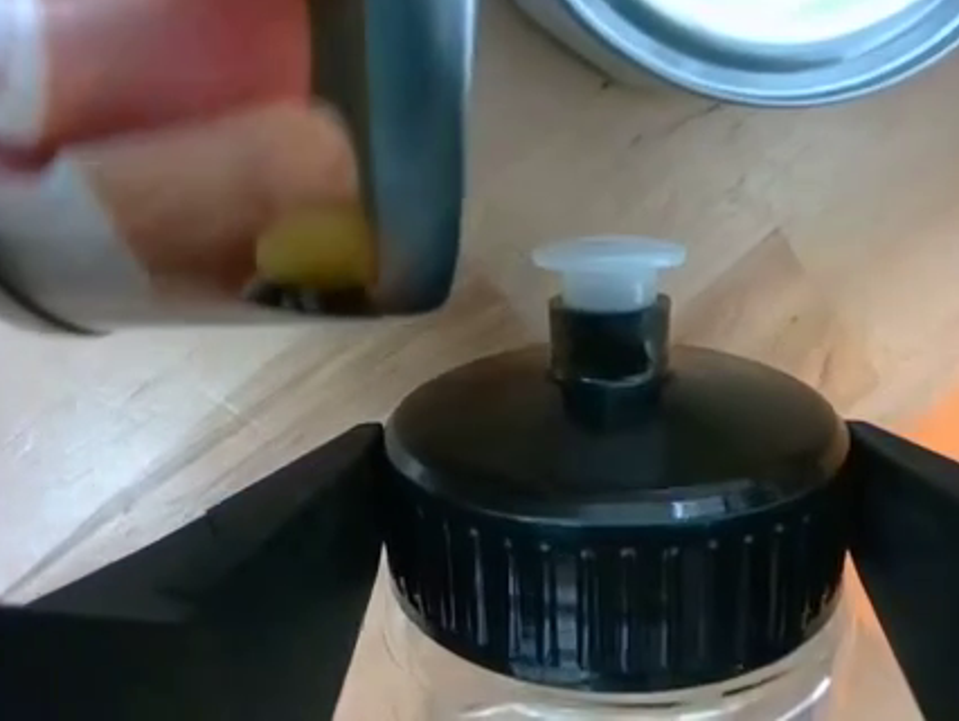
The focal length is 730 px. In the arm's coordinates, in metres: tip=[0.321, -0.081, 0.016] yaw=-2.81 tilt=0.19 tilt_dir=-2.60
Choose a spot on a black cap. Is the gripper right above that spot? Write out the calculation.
Black cap: pixel (617, 499)
Spot straight below the gripper: (618, 449)
Gap right in the picture ≈ -0.007 m
Gap up in the picture ≈ 0.010 m, ignoring height (the point only appears below the landing spot because of the viewpoint)
Picture right, in the arm's axes = (cos(yaw), sin(yaw)) = (cos(-2.81), sin(-2.81)) = (-0.946, -0.326)
Picture up, in the arm's axes = (-sin(yaw), cos(yaw)) = (0.326, -0.946)
Move = gap right × picture right + gap up × picture up = -0.007 × (-0.946, -0.326) + 0.010 × (0.326, -0.946) = (0.010, -0.007) m
Target = tip + move = (0.321, -0.081) + (0.010, -0.007) = (0.331, -0.088) m
Length of the move = √(0.010² + (-0.007)²) = 0.012 m
Lined up (within 0.02 m)? 0.012 < 0.02, so yes
